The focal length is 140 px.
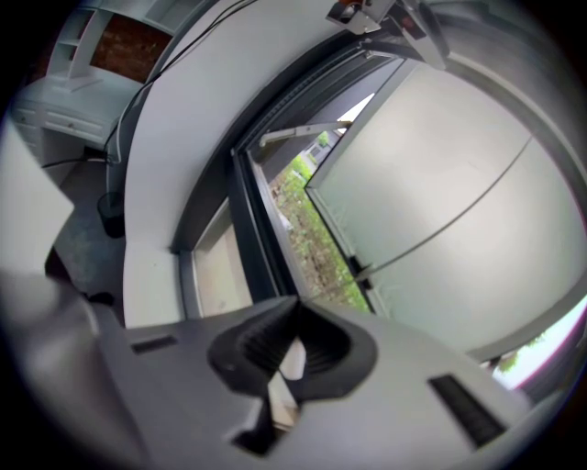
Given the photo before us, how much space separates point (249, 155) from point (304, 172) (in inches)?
73.58

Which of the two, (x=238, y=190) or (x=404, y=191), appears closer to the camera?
(x=238, y=190)

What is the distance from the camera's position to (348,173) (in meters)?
0.46

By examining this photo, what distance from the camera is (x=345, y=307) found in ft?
0.27

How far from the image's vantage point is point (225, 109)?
278 mm

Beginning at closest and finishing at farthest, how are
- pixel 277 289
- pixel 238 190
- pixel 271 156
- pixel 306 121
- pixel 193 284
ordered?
pixel 277 289, pixel 238 190, pixel 306 121, pixel 271 156, pixel 193 284

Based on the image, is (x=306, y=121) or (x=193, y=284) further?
(x=193, y=284)

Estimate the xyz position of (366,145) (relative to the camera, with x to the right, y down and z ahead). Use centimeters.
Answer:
(24.1, -28.8, 39.1)

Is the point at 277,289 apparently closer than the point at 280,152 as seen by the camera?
Yes

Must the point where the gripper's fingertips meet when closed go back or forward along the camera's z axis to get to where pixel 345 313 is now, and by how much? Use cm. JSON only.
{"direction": "back", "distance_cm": 3.1}

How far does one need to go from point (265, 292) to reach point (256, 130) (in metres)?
0.38

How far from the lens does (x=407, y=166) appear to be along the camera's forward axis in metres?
0.30

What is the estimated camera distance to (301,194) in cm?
205.7

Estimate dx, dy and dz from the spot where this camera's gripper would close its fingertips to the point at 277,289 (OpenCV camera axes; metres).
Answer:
(-0.018, 0.031, 0.081)

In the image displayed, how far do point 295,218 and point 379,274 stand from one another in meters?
1.74

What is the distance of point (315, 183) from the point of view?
1.831 ft

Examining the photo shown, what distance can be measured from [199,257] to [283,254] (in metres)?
0.76

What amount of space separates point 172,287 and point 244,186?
70.8cm

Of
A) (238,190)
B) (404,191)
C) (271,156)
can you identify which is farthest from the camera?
(271,156)

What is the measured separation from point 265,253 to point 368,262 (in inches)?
13.79

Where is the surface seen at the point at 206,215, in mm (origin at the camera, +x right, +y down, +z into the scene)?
(-382, -69, 540)

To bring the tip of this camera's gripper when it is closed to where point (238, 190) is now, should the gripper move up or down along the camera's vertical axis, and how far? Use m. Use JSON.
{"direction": "up", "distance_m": 0.142}

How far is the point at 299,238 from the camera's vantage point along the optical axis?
6.368ft

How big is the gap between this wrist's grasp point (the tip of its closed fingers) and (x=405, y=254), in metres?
0.39

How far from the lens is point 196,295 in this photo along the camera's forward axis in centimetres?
59.2

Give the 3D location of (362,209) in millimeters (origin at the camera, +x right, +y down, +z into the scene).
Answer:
(223, -70, 425)

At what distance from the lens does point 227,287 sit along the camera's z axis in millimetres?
784
